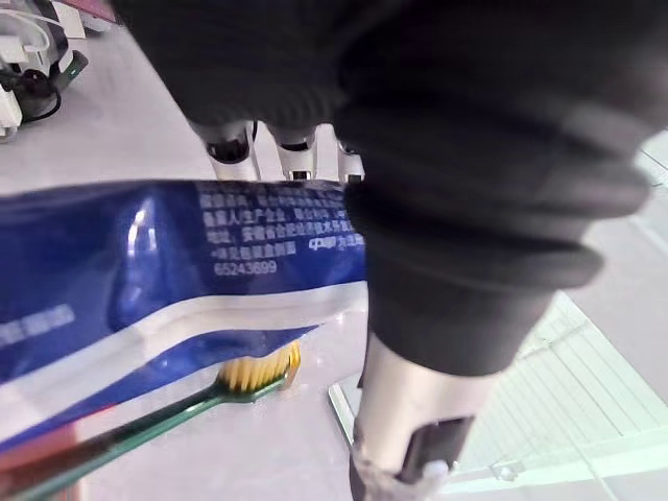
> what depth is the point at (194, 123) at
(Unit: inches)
roughly 3.6 inches
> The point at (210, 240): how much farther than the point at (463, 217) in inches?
roughly 1.1 inches
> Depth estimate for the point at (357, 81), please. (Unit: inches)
roughly 2.4 inches
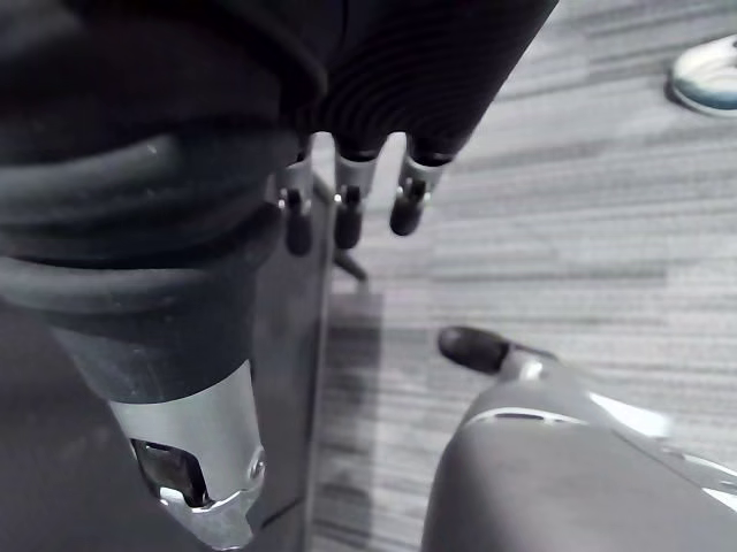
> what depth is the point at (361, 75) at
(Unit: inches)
roughly 3.1 inches
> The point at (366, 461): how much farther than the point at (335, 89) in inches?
roughly 22.1 inches
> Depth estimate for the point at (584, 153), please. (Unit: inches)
roughly 22.7 inches
